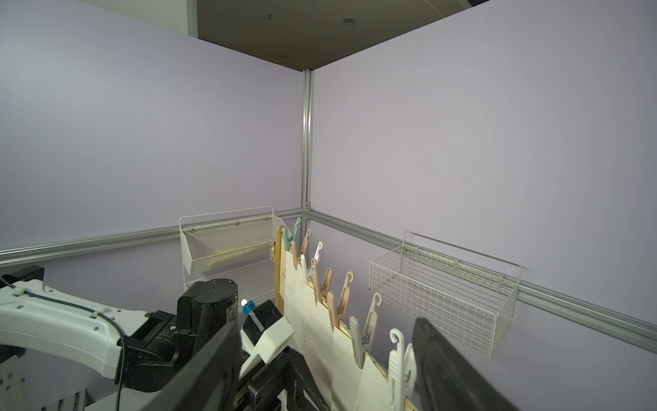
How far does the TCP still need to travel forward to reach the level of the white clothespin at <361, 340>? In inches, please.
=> 3.9 inches
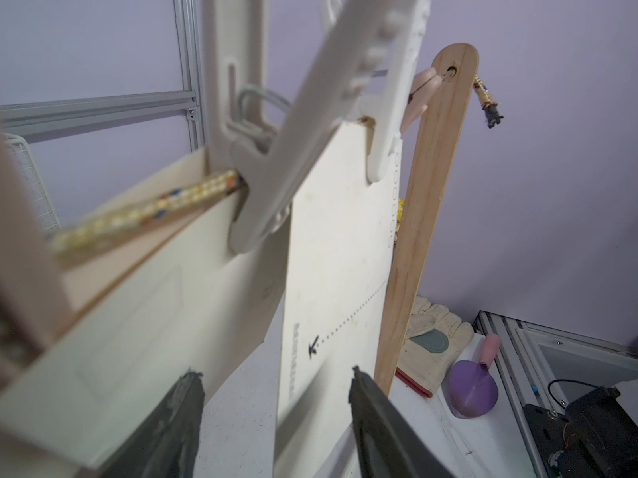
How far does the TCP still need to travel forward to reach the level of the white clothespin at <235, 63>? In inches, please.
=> 0.6 inches
